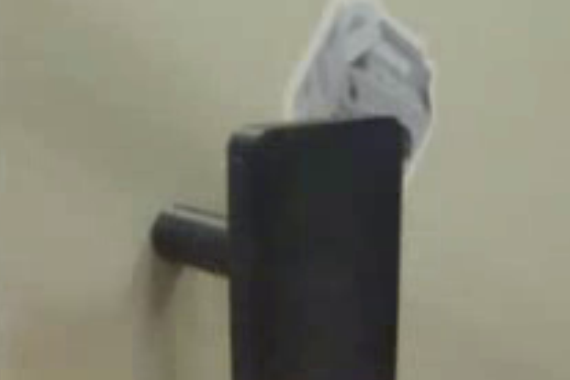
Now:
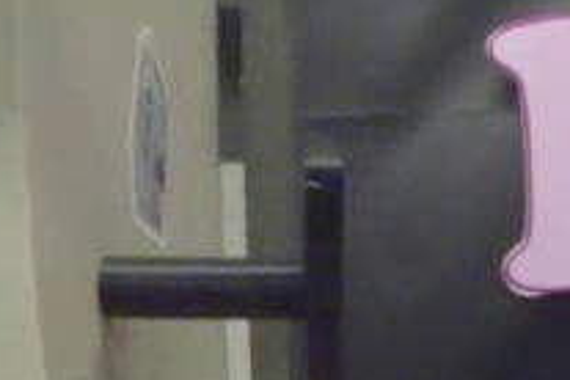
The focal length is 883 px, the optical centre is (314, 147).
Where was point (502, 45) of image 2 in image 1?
out of view
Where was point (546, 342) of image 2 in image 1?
out of view
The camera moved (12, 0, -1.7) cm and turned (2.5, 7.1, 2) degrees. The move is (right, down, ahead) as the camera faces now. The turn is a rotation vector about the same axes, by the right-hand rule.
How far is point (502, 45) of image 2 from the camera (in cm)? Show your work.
In image 1: out of view, so can't triangulate
Depth by eye ≈ 89.1 cm
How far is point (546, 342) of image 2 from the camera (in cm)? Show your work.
In image 1: out of view, so can't triangulate
Depth by eye ≈ 91.7 cm
